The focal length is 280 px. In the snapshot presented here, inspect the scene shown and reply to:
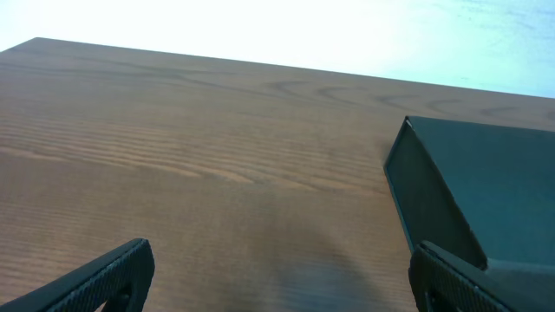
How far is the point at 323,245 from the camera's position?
10.82 inches

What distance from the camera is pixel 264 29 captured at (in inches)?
22.53

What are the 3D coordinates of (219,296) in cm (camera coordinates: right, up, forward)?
(-4.9, -11.6, 23.0)

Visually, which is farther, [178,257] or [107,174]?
[107,174]

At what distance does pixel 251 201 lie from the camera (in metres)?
0.31

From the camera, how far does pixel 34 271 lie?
231 mm

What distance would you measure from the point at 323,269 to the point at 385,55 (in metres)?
0.49

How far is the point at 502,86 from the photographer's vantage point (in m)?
0.60

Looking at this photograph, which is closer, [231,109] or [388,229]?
[388,229]

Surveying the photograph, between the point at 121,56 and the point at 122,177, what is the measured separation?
35.8 centimetres

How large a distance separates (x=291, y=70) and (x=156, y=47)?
0.30 meters

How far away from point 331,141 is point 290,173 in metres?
0.10

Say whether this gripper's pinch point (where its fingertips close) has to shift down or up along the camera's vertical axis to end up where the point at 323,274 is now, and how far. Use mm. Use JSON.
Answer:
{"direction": "down", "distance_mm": 73}

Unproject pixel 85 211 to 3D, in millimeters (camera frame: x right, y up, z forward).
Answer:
(-195, -55, 280)

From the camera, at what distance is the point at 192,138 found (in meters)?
0.38

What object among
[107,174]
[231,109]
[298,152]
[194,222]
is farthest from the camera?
[231,109]

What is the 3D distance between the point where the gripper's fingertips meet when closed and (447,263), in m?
0.05

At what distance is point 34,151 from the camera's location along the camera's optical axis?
0.34 meters

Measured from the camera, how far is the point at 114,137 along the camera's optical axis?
368 mm

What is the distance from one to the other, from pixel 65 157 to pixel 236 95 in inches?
10.17

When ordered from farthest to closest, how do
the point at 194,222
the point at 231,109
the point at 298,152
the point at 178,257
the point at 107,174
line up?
the point at 231,109
the point at 298,152
the point at 107,174
the point at 194,222
the point at 178,257

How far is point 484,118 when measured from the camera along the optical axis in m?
0.51

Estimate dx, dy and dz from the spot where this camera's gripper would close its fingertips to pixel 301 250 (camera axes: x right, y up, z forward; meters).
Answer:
(0.022, -0.056, 0.174)

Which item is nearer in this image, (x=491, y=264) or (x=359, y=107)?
(x=491, y=264)

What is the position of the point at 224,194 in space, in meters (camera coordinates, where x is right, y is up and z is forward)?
(-0.062, -0.042, 0.313)

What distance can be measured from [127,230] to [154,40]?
0.47 meters

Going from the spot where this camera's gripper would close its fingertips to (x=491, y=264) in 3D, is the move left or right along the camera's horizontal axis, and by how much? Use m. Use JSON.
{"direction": "right", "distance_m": 0.140}
